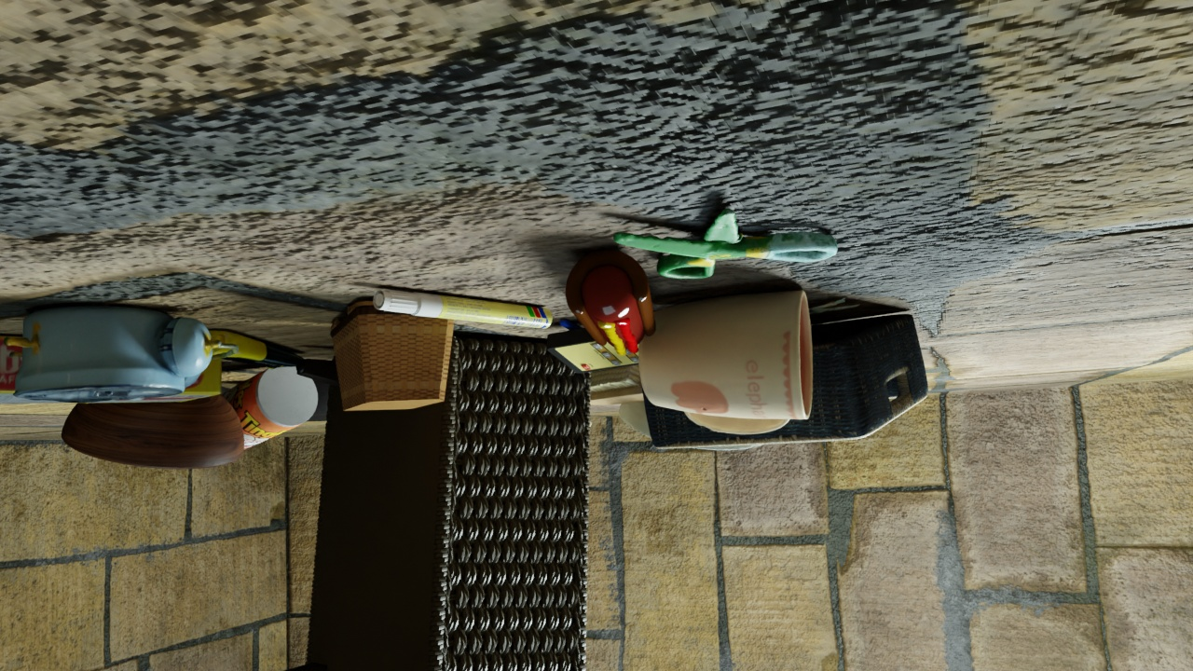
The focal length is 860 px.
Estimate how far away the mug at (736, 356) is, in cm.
56.9
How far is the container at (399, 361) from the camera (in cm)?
56.1
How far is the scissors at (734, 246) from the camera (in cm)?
39.3
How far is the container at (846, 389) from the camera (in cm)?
69.1
